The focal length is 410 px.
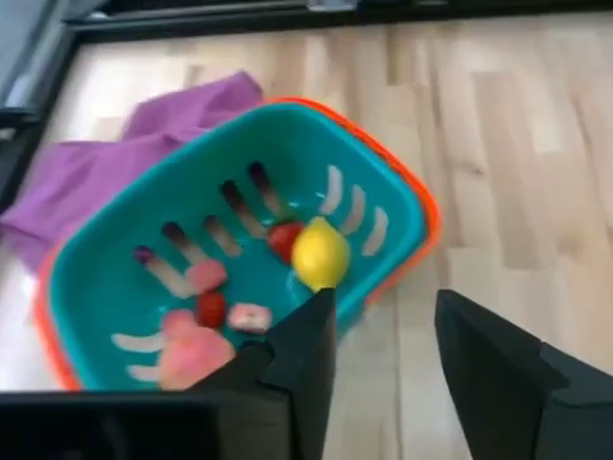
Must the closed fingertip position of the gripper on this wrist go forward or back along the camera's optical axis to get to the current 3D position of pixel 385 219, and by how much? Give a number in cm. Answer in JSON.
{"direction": "forward", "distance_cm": 20.1}

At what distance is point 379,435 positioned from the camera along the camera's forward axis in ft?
0.931

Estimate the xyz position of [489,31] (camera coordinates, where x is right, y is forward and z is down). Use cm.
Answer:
(20.8, 45.0, -22.6)

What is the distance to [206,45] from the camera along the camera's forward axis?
50.3 centimetres

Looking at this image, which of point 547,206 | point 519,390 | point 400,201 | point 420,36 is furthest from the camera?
point 420,36

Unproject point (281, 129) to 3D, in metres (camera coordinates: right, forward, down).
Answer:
(-0.018, 0.318, -0.076)

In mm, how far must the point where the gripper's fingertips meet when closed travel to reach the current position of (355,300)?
123

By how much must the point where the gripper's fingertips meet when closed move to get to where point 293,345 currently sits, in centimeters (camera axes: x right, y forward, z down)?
(-2.4, -3.5, 0.0)

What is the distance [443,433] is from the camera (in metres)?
0.277

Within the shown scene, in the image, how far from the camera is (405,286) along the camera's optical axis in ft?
1.086

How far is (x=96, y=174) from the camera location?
1.280 ft

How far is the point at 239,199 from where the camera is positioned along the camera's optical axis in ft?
1.140

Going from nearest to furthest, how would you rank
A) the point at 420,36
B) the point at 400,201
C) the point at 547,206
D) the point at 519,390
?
the point at 519,390 → the point at 400,201 → the point at 547,206 → the point at 420,36

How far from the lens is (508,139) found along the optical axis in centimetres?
38.4

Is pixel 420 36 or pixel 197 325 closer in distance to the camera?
pixel 197 325

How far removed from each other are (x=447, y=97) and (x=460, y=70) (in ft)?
0.138

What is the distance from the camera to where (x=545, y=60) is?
1.389 feet

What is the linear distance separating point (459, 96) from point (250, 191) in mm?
237

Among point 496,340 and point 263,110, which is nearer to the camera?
point 496,340

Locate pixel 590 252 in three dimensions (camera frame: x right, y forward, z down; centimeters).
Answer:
(23.7, 32.0, 1.9)

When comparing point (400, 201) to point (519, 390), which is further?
point (400, 201)

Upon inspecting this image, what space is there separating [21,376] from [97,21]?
1.328ft

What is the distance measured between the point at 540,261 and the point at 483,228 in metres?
0.054

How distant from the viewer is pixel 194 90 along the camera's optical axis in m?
0.440

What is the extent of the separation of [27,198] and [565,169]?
0.487 m

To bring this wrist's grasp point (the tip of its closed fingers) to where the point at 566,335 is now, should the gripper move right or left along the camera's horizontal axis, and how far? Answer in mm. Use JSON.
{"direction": "right", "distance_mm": 176}

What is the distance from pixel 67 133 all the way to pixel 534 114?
48.6 centimetres
